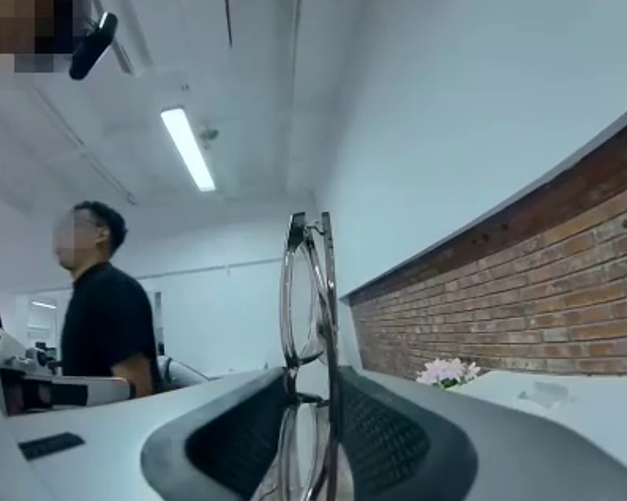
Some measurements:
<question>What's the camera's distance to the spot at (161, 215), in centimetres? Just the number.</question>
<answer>315.6</answer>
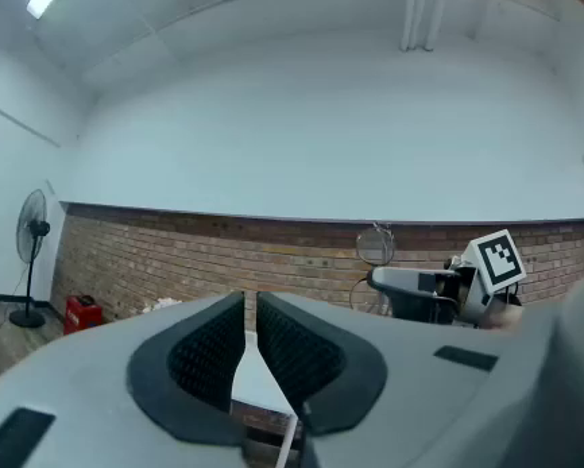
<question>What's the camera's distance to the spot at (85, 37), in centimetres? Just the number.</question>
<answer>76.4</answer>
